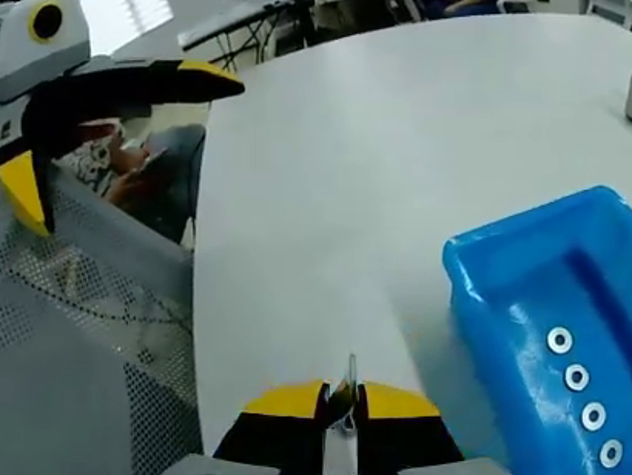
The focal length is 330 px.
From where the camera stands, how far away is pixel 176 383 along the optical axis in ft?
0.638

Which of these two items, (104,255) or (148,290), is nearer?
(104,255)

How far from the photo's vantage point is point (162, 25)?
3.093 metres

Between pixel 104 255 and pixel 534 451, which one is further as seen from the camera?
pixel 104 255

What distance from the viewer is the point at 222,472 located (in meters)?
0.052

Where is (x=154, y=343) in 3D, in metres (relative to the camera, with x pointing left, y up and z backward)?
(0.113, -0.074, -0.200)

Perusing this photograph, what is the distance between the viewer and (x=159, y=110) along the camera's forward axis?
3042 mm

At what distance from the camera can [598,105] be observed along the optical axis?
26.0cm

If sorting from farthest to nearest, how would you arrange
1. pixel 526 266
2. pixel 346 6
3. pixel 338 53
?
pixel 346 6
pixel 338 53
pixel 526 266

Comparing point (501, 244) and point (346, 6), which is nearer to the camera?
point (501, 244)

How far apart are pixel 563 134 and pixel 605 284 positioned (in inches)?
7.08

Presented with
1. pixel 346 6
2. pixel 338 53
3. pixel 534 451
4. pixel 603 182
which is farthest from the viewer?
pixel 346 6

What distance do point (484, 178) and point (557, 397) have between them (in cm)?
17.6

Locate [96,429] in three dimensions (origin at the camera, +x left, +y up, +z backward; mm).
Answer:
(129, -112, -132)

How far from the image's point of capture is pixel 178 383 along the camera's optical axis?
0.641ft

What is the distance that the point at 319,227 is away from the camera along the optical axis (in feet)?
0.802

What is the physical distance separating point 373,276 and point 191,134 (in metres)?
0.644

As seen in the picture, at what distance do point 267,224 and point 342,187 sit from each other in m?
0.069

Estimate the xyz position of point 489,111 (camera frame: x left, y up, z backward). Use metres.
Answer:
(-0.184, 0.134, -0.293)

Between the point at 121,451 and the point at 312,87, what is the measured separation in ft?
1.529

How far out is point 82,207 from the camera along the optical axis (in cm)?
19.3

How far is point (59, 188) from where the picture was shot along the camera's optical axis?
0.180 m

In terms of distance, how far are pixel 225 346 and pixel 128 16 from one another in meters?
4.506
